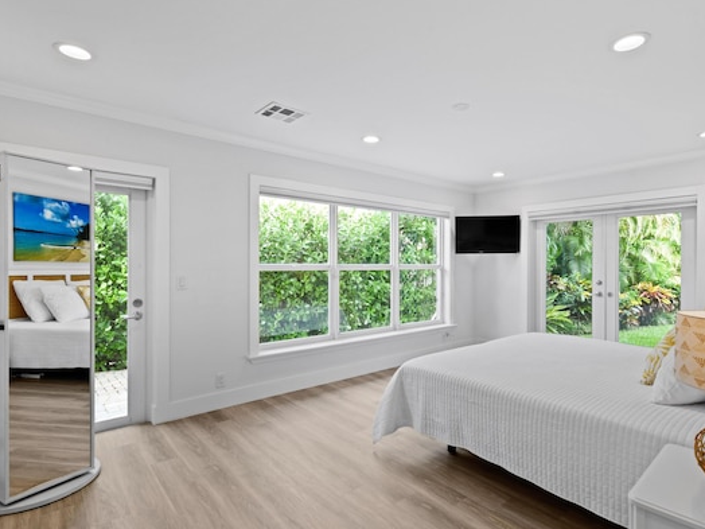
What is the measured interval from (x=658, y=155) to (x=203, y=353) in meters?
4.78

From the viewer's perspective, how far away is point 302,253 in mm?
4341

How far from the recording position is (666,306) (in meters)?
4.20

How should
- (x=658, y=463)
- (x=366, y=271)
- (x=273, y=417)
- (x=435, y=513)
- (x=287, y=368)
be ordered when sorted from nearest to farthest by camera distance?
1. (x=658, y=463)
2. (x=435, y=513)
3. (x=273, y=417)
4. (x=287, y=368)
5. (x=366, y=271)

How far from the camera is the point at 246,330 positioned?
3.82 meters

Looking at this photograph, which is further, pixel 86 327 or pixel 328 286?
pixel 328 286

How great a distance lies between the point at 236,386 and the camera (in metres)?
3.76

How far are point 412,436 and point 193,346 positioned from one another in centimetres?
194

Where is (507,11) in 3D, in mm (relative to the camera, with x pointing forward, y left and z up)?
(1813, -708, 1148)

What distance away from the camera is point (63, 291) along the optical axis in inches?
98.9

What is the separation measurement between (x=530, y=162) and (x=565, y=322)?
2140 mm

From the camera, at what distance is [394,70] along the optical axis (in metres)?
2.41

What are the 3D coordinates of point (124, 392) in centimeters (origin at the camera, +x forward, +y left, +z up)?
(339, 180, -102)

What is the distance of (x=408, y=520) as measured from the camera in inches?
79.4

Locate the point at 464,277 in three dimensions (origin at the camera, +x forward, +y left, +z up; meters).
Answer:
(5.86, -1.65, -0.20)

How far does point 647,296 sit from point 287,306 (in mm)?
3971

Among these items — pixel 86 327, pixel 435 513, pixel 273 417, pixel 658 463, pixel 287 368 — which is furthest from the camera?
pixel 287 368

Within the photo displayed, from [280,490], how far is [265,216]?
8.29ft

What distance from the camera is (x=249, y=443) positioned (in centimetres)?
294

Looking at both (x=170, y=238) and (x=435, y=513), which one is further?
(x=170, y=238)

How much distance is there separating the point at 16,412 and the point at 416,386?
7.33ft

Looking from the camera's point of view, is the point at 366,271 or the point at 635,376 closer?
the point at 635,376

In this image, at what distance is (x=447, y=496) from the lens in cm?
221
